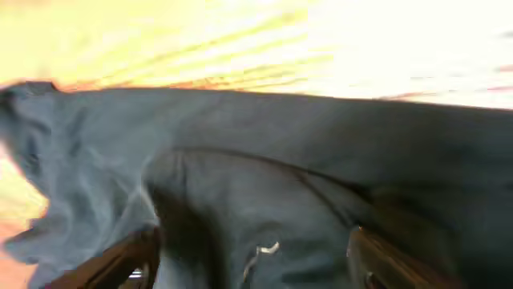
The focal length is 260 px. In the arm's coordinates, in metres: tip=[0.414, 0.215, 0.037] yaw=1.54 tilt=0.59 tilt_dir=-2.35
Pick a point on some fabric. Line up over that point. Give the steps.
Fabric: pixel (255, 171)
Spot straight below the gripper: (290, 209)
Error right in the image ≈ -0.020 m
Error up in the image ≈ 0.018 m
Image right, in the arm's axes = (cos(yaw), sin(yaw)) = (cos(1.54), sin(1.54)) = (0.031, 1.000)
Image up, in the arm's axes = (-sin(yaw), cos(yaw)) = (-1.000, 0.031)
Move = error right × image right + error up × image up = -0.020 × (0.031, 1.000) + 0.018 × (-1.000, 0.031) = (-0.019, -0.019) m
Target = tip + move = (0.414, 0.215) + (-0.019, -0.019) = (0.395, 0.196) m
Distance to move = √((-0.019)² + (-0.019)²) = 0.027 m
Lined up before moving (within 0.02 m)? 0.027 ≥ 0.02, so no
